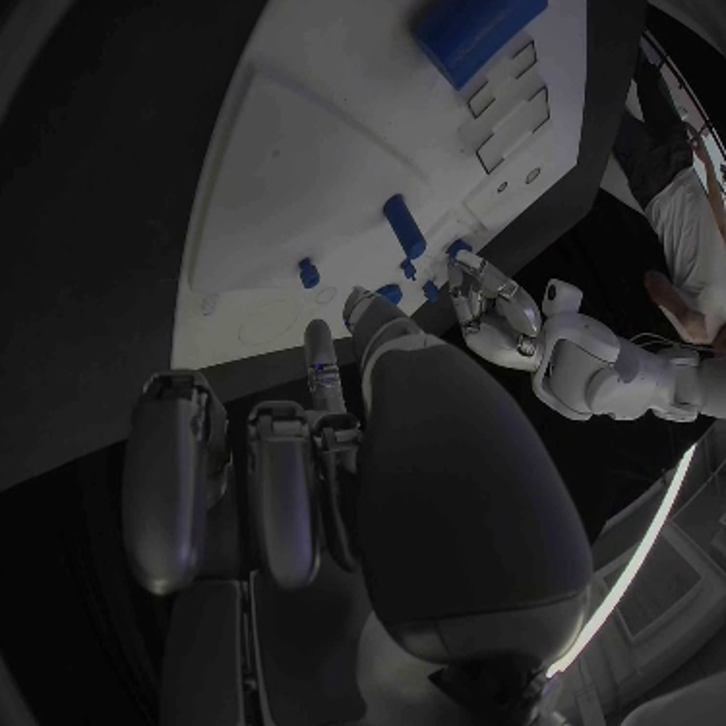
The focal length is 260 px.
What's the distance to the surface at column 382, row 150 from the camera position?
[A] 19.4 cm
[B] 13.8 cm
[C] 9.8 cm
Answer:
B
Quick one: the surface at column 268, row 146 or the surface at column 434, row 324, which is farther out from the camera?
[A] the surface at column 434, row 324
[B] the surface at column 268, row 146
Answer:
A
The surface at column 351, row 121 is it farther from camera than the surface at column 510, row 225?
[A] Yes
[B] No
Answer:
B
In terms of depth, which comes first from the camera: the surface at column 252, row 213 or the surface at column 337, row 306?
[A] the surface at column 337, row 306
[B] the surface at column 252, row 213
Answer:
B
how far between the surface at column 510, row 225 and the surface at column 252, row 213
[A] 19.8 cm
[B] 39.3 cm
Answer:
B
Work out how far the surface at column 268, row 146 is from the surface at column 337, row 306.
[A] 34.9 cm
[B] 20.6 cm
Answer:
B
